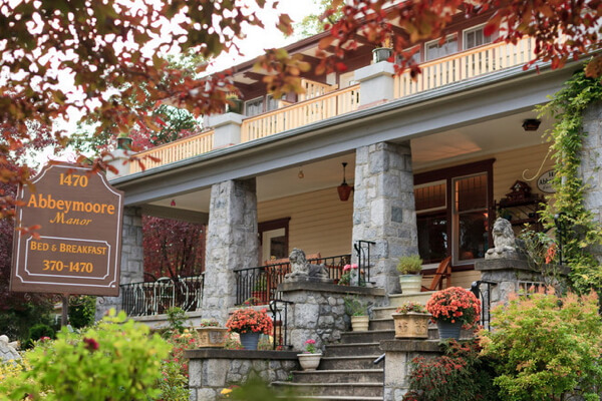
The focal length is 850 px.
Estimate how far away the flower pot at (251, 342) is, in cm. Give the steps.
Opposite edges: (239, 337), (259, 337)
Physical size ~ 27.9 cm
Size in pixels = 259 - 239 = 20 px
Distance from the camera = focal length * physical size / size in pixels = 850 * 27.9 / 20 = 1185.8 cm
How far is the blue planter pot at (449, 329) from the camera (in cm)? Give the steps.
Opposite edges: (436, 324), (462, 324)
Physical size ~ 29.7 cm
Size in pixels = 462 - 436 = 26 px
Distance from the camera = focal length * physical size / size in pixels = 850 * 29.7 / 26 = 971.0 cm
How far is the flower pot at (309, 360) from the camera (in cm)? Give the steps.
Opposite edges: (297, 356), (321, 356)
Physical size ~ 33.6 cm
Size in pixels = 321 - 297 = 24 px
Distance from the camera = focal length * physical size / size in pixels = 850 * 33.6 / 24 = 1190.0 cm
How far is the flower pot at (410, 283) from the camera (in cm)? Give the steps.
Opposite edges: (399, 282), (421, 282)
Physical size ~ 35.0 cm
Size in pixels = 421 - 399 = 22 px
Distance from the camera = focal length * physical size / size in pixels = 850 * 35.0 / 22 = 1352.3 cm
